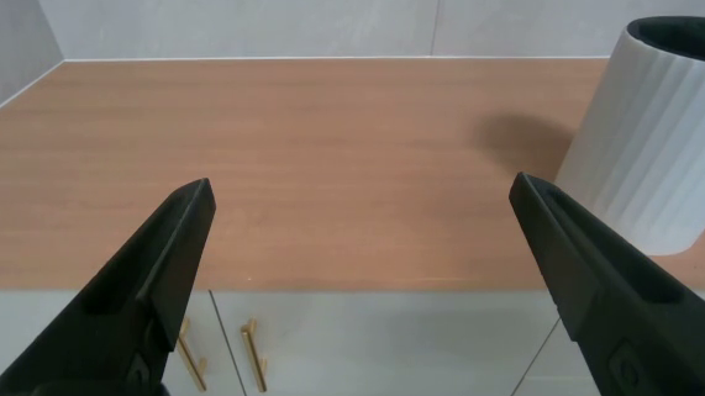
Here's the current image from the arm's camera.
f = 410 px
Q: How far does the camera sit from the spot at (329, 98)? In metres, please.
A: Estimated at 0.662 m.
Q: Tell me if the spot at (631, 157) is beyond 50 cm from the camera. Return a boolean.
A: False
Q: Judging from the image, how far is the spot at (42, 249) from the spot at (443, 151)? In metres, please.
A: Looks like 0.464 m.
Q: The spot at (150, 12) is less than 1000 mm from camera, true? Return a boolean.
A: True
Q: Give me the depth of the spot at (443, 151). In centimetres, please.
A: Roughly 53.6 cm.
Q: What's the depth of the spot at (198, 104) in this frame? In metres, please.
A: Depth: 0.630 m.
